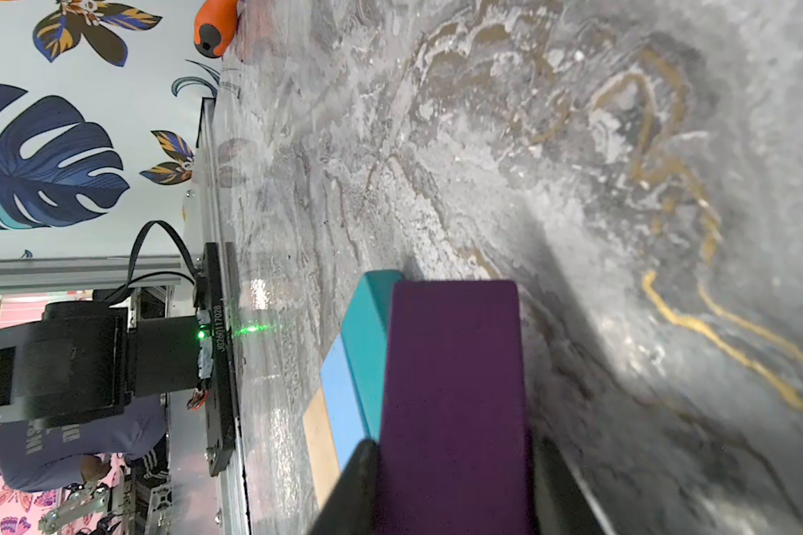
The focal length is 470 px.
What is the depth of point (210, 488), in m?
0.421
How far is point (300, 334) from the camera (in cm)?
23.7
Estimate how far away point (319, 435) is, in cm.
19.3
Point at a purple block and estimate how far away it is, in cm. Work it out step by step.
Position in the image: (454, 527)
Edge pixels: (380, 454), (528, 454)
Span in the image = 528 - 380 = 148 px
Physical span ≈ 2.5 cm
Distance from the camera = focal length * physical span / span in the image = 470 * 2.5 / 148 = 7.9 cm
